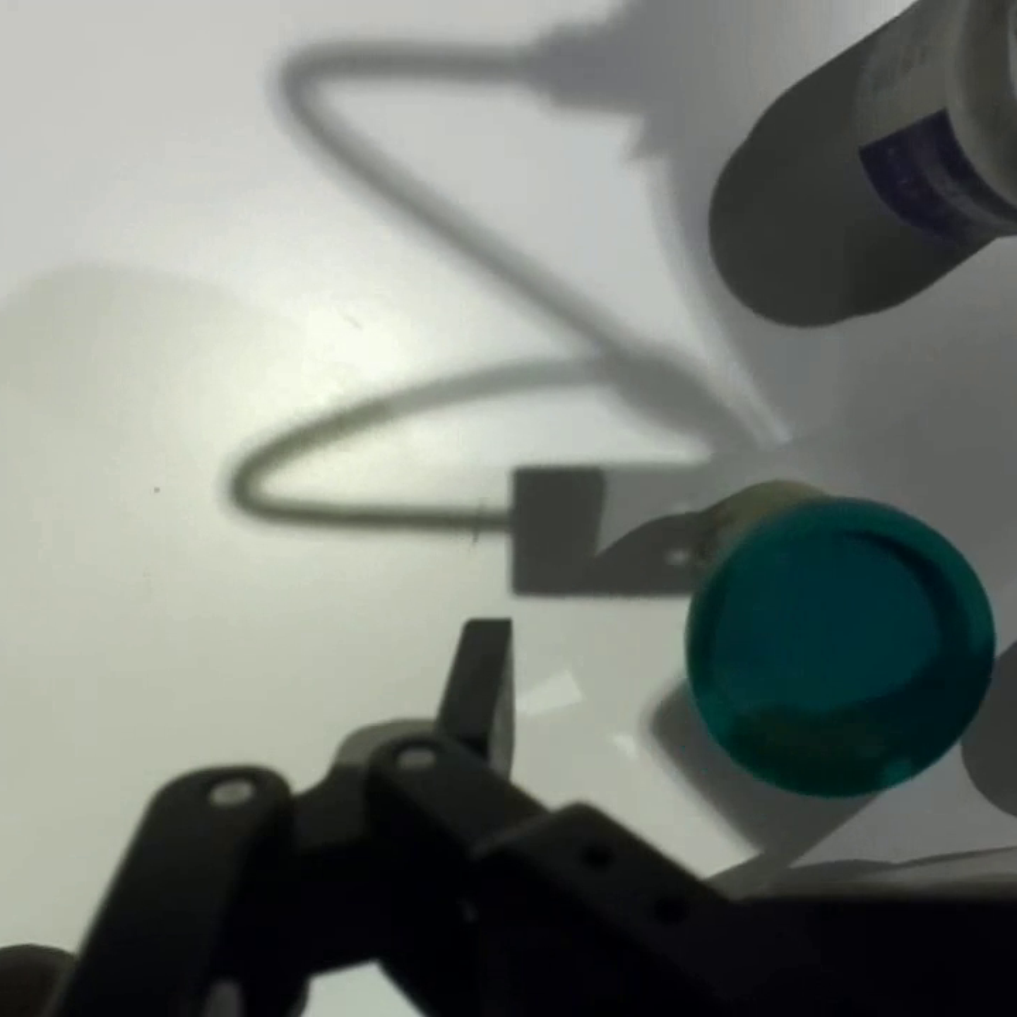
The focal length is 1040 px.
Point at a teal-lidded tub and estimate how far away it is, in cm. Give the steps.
Position in the image: (841, 646)
Edges: (687, 625), (994, 663)
Apparent size = √((994 − 687)² + (663 − 625)²) = 309 px
True size ≈ 5.1 cm
Distance from the camera = focal length × true size ÷ apparent size = 1040 × 5.1 ÷ 309 = 17.2 cm
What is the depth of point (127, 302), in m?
0.209
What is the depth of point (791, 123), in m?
0.204
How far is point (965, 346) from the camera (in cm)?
21.5
